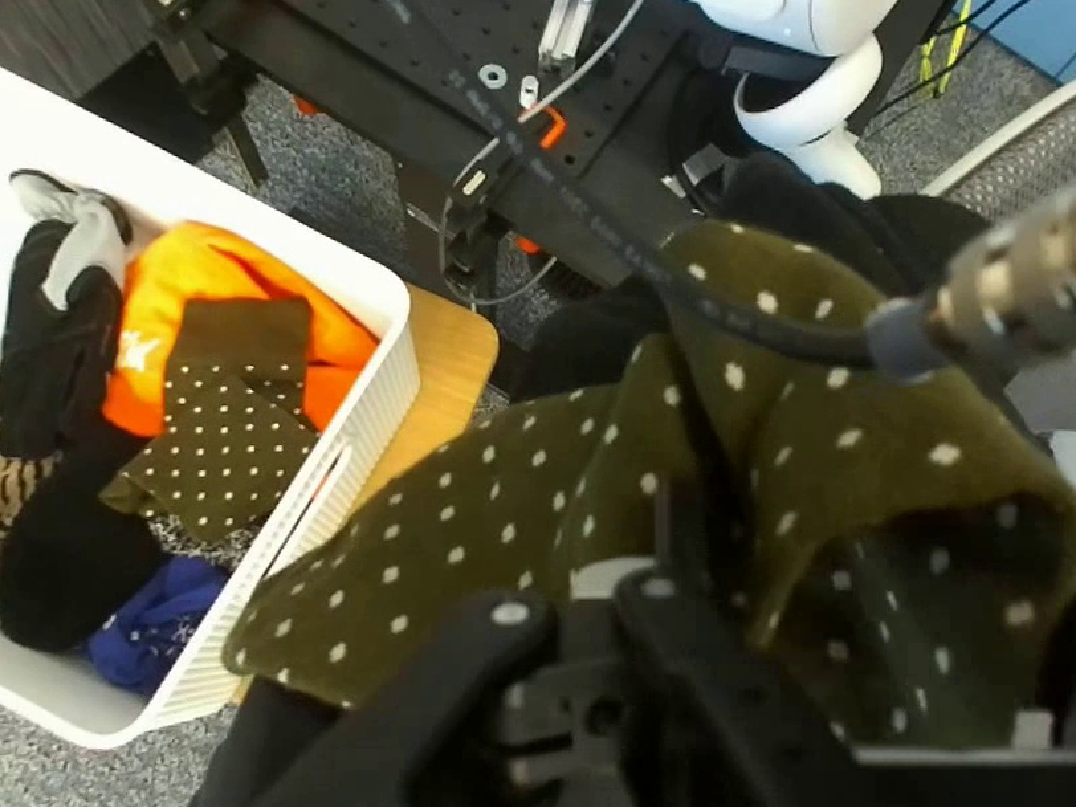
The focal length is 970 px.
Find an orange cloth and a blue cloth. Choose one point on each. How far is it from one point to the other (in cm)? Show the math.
Orange cloth: at (203, 264), depth ≈ 64.8 cm
Blue cloth: at (138, 645), depth ≈ 58.7 cm
Gap in the image plane ≈ 23.9 cm
Depth gap = 64.8 − 58.7 = 6.1 cm
Total distance = √(gap in the image plane² + depth gap²) = √(23.9² + 6.1²) = 24.7 cm
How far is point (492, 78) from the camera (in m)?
0.69
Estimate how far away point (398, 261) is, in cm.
147.4
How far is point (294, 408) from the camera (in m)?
0.62
